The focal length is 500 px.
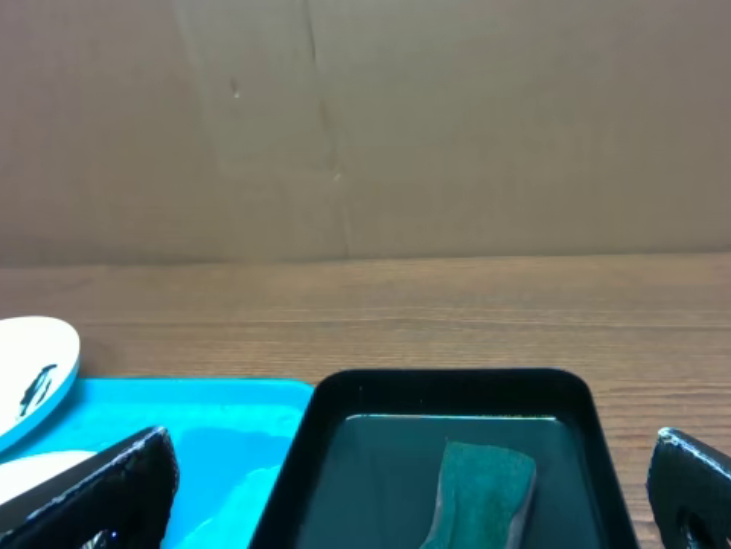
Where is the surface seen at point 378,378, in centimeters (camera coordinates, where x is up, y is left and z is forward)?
(-7.6, -1.0, 36.0)

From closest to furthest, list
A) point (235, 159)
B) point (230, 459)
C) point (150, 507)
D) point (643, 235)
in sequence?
1. point (150, 507)
2. point (230, 459)
3. point (643, 235)
4. point (235, 159)

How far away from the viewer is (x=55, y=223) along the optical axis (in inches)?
29.11

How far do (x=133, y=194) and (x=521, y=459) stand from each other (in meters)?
0.604

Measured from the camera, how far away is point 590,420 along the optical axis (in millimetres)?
298

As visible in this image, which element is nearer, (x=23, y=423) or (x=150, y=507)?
(x=150, y=507)

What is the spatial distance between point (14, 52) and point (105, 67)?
0.116 metres

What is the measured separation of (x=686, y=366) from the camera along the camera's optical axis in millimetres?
375

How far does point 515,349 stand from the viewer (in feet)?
1.408

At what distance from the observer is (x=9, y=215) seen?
0.750 meters

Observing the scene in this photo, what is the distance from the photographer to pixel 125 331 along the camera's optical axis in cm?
55.5

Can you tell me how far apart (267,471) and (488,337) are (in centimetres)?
22.5

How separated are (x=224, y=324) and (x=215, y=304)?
5.7 centimetres

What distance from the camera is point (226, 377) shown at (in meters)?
0.451

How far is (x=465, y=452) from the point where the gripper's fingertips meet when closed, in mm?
217

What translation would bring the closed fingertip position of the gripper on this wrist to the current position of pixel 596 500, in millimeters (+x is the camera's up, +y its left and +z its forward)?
(-96, -124, 177)

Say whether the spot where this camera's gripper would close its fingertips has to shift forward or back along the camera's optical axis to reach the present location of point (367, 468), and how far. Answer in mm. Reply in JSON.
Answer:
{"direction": "forward", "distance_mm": 232}

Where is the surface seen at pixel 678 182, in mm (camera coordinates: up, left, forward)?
(102, -347, 515)

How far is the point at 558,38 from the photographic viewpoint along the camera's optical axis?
479mm

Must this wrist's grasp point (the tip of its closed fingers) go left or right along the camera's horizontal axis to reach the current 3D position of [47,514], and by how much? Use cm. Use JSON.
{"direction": "left", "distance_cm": 4.9}

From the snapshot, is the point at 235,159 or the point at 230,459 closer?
the point at 230,459

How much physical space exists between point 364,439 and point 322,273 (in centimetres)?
30.4

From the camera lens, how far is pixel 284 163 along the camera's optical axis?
61.1 cm

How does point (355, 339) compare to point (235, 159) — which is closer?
point (355, 339)

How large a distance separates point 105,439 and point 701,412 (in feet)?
1.449

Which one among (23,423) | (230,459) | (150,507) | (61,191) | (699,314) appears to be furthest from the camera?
(61,191)

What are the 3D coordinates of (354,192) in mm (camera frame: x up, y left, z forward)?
(100, 12, 609)
